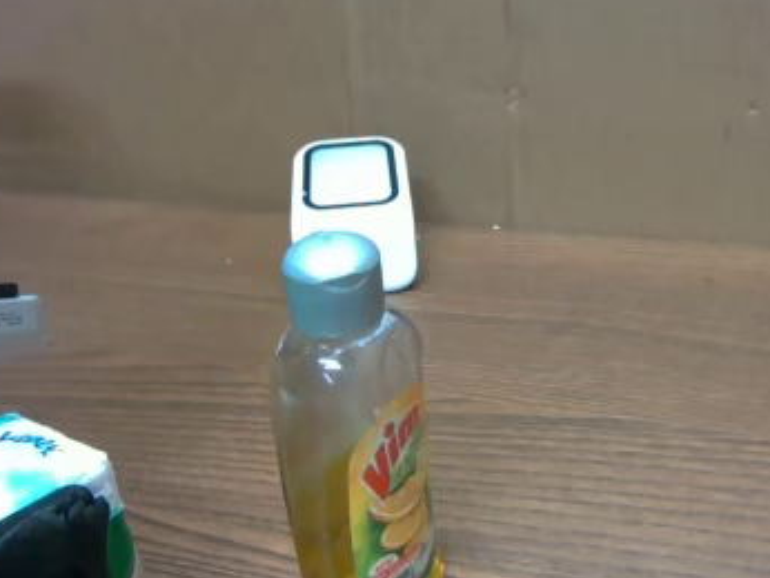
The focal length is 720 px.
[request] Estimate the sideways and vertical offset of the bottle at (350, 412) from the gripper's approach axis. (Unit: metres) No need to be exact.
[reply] 0.05m left, 0.07m down
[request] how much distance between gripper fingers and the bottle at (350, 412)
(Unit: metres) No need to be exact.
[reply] 0.15m
